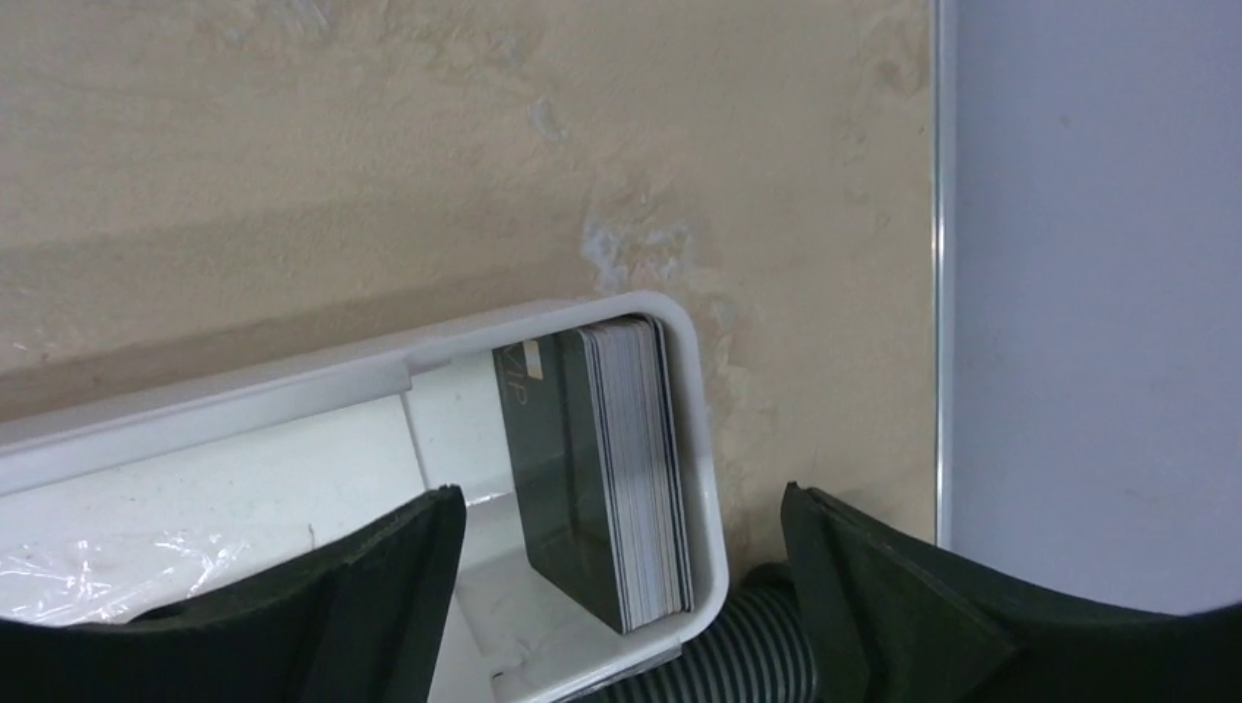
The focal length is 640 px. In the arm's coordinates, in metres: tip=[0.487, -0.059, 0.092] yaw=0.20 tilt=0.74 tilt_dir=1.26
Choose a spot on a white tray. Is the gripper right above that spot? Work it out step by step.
White tray: pixel (277, 450)
Where the gripper would land: (587, 489)
Gap right in the image ≈ -0.074 m
Gap up in the image ≈ 0.009 m
Image right, in the arm's axes = (cos(yaw), sin(yaw)) = (cos(0.20), sin(0.20)) = (0.980, 0.199)
Image up, in the arm's axes = (-sin(yaw), cos(yaw)) = (-0.199, 0.980)
Move = gap right × image right + gap up × image up = -0.074 × (0.980, 0.199) + 0.009 × (-0.199, 0.980) = (-0.074, -0.006) m
New position = tip + move = (0.487, -0.059) + (-0.074, -0.006) = (0.413, -0.065) m
Length of the move = √((-0.074)² + (-0.006)²) = 0.074 m
Lined up (within 0.02 m)? 0.074 ≥ 0.02, so no
